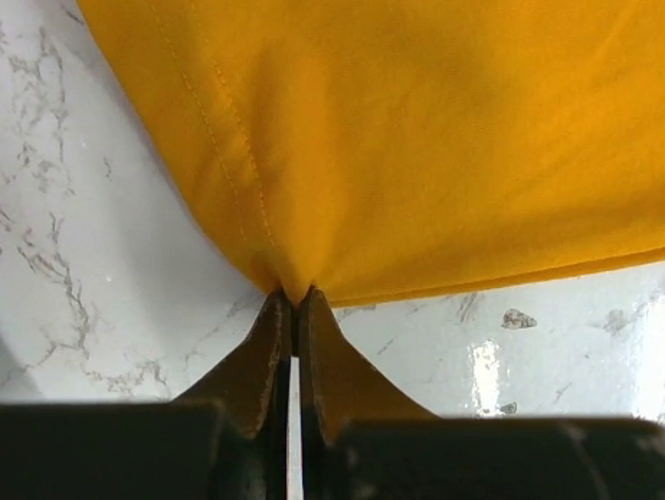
Q: What's the range from the camera to the spot at pixel 272,147? Roughly is fine. Reply in plain English.
A: About 13 cm.
Q: What is the depth value of the spot at pixel 488,350? Roughly is fine. Reply in plain English.
A: It's about 17 cm away.
Q: The spot at pixel 127,203: how much farther than the spot at pixel 213,456? Roughly is fine. Reply in plain English.
A: My estimate is 10 cm.
Q: The spot at pixel 501,65 is how far from the camera? Roughly is fine. Reply in plain English.
A: The depth is 13 cm.
Q: From this vantage point, how far off is the spot at pixel 636,67? Roughly is fine. Reply in plain English.
A: It's roughly 14 cm from the lens.
Q: What's the depth of the spot at pixel 465,248 in this frame? Roughly is fine. Reply in plain English.
A: Roughly 15 cm.
